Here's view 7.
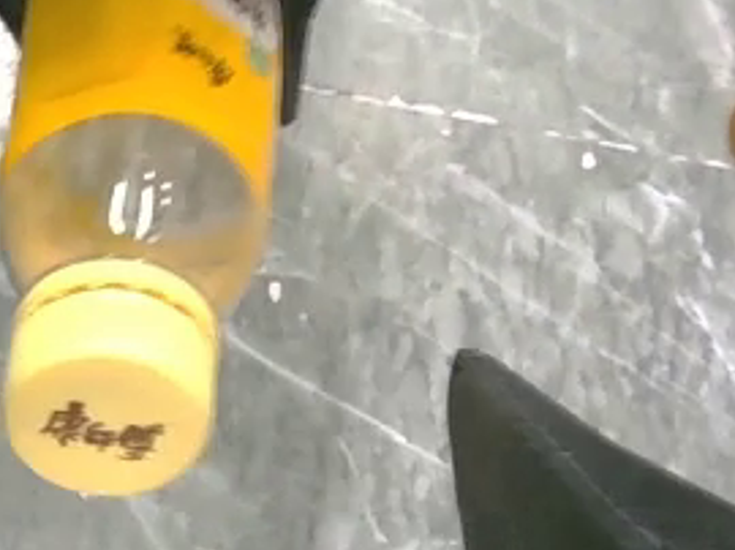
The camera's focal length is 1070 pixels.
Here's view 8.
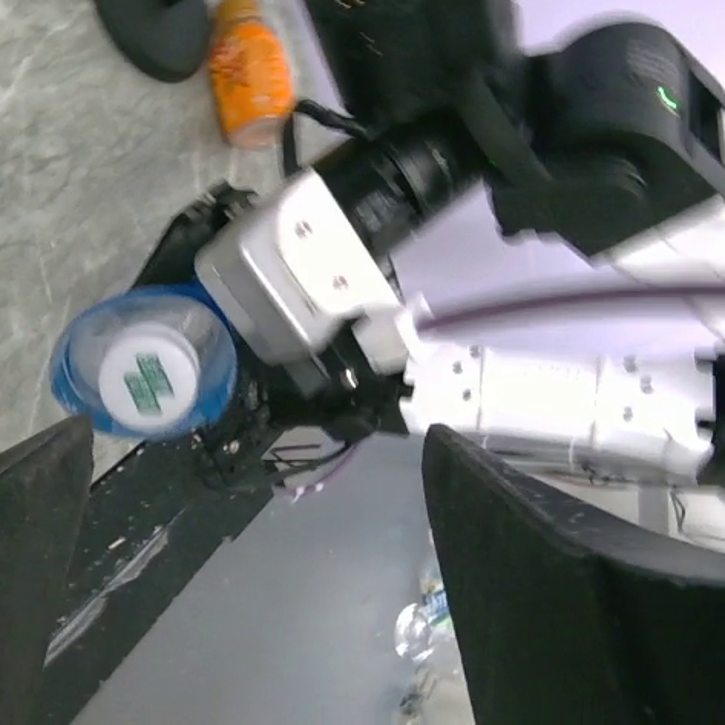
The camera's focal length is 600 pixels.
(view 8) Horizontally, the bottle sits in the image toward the left.
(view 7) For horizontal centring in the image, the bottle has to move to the right.
